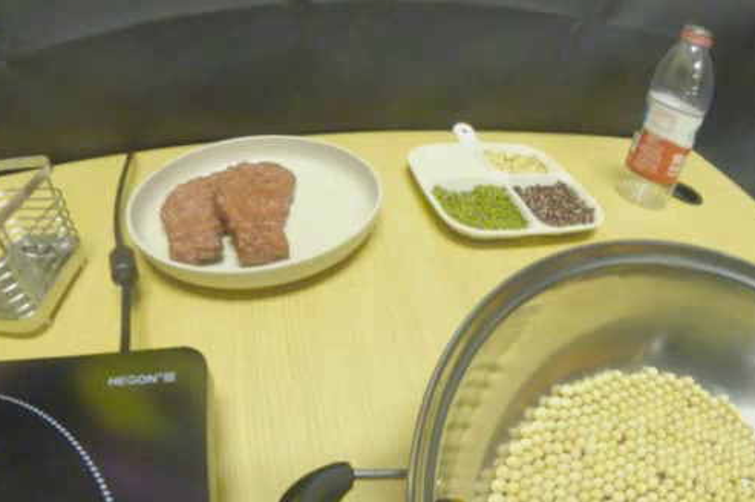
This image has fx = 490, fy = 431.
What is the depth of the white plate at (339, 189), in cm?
43.4
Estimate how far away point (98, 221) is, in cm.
42.5
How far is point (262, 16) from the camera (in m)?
0.43
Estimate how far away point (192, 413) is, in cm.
22.1
